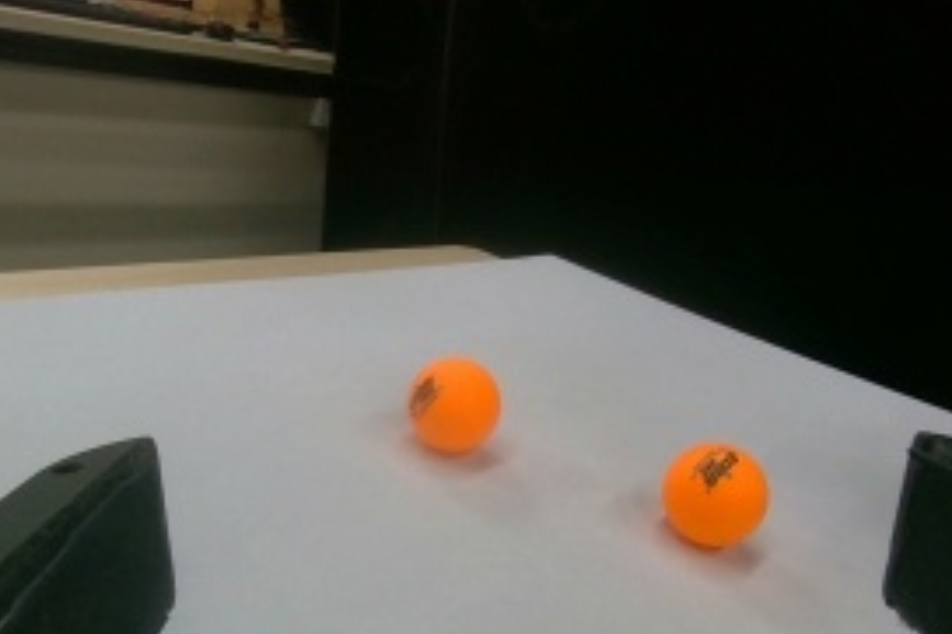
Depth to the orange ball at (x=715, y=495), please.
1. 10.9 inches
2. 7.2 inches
1.
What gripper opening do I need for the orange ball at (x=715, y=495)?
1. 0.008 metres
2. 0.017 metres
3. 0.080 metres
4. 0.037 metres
4.
